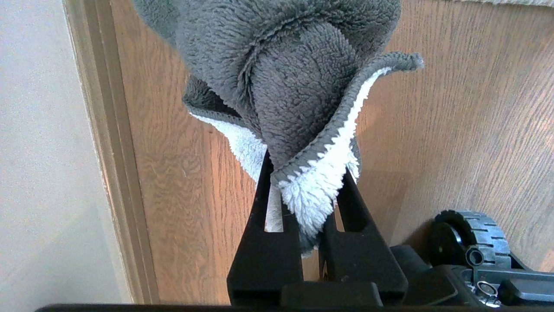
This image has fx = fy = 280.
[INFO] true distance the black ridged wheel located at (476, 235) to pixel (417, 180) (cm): 13
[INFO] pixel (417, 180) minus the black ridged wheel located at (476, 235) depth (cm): 8
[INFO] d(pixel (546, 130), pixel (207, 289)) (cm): 73
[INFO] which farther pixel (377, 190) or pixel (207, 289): pixel (207, 289)
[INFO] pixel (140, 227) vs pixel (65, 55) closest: pixel (65, 55)
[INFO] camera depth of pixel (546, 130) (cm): 47
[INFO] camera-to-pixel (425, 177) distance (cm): 51
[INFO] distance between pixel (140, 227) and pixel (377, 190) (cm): 46
